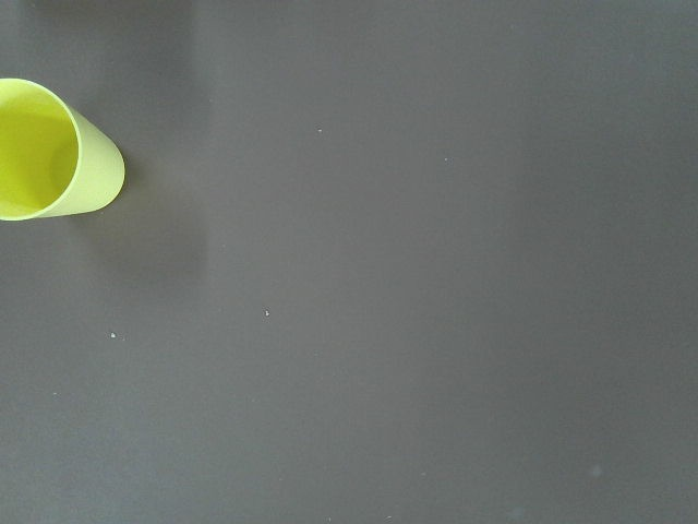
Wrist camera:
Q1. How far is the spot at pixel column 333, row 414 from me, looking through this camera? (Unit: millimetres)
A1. 359

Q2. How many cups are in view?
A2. There is one cup.

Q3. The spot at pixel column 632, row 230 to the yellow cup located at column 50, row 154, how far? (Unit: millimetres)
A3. 401

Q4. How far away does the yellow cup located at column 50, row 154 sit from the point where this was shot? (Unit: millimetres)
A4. 335

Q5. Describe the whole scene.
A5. A yellow-green cup sits near the upper left of a dark grey surface, partly cut off by the left edge of the photo. The rest of the surface is mostly bare, with a few tiny pale specks scattered on it.

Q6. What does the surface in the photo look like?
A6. A plain dark grey flat surface

